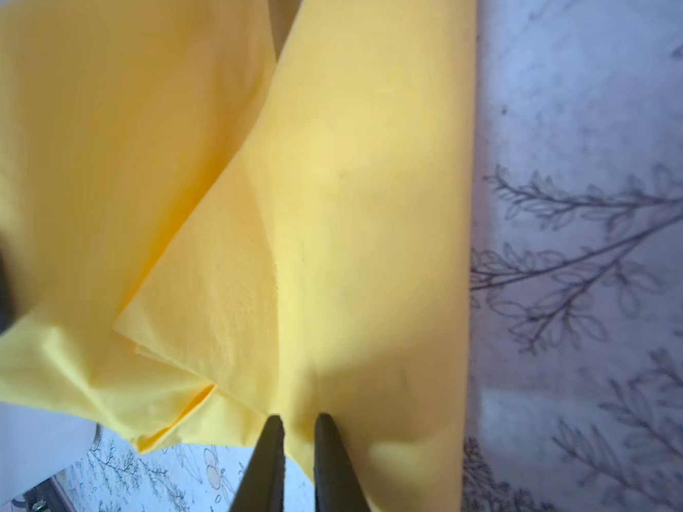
the yellow paper at (x=216, y=324) z-depth (m) ... 0.108
end effector centering move for the yellow paper at (x=216, y=324) (m; count right and up as positive) ... (-0.024, 0.017)
